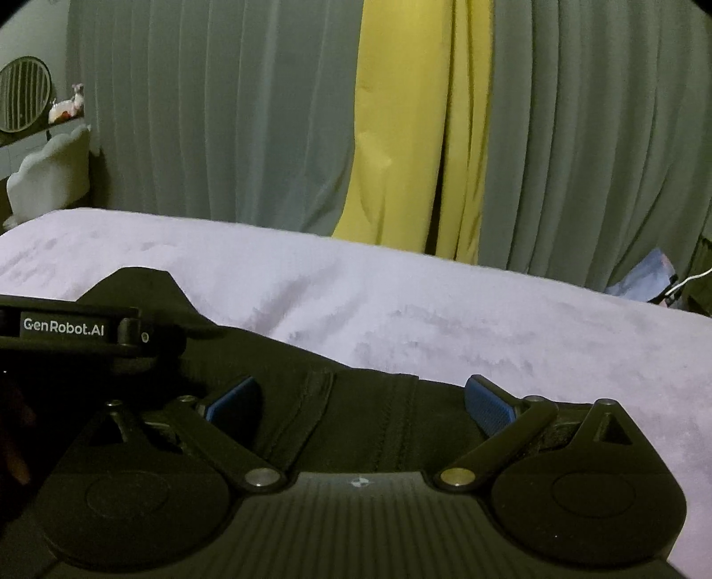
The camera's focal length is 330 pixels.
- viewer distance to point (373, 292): 10 inches.
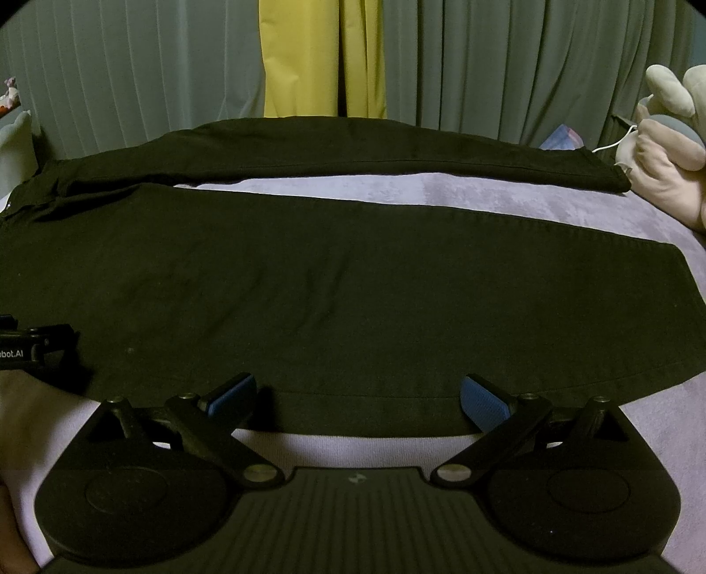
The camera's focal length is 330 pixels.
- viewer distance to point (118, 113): 37 inches.
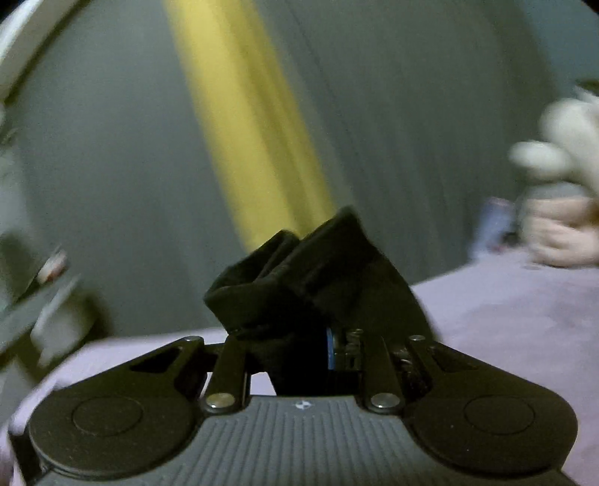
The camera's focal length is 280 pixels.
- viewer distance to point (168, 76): 35 inches.
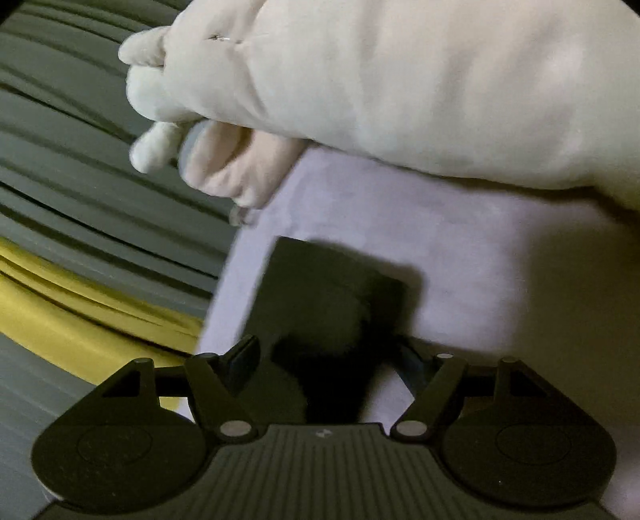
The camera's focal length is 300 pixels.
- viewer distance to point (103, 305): 33 inches.
